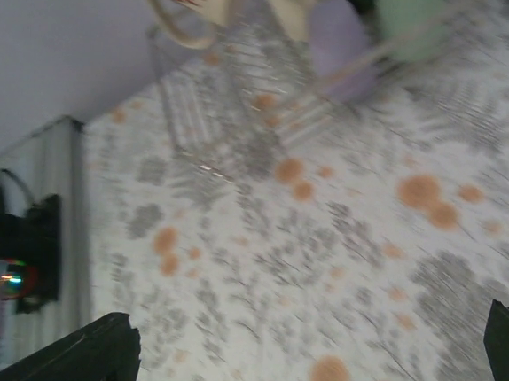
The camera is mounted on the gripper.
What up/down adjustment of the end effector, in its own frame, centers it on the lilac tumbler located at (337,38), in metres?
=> up by 0.050 metres
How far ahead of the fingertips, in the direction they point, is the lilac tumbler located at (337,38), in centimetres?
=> 38.8 centimetres
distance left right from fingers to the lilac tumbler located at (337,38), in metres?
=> right by 0.016 metres
